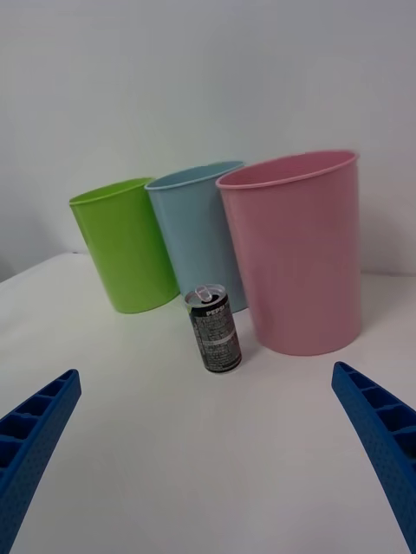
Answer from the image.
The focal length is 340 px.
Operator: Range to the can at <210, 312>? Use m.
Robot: Roughly 0.396 m.
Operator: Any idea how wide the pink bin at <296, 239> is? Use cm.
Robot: It measures about 14.1 cm.
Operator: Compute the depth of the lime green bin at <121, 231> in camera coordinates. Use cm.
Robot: Looks like 58.0 cm.
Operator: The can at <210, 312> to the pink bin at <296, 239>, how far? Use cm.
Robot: It comes to 12.7 cm.
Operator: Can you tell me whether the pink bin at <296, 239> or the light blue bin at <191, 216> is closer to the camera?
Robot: The pink bin is closest.
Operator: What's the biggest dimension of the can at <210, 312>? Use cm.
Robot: 11.2 cm, roughly.
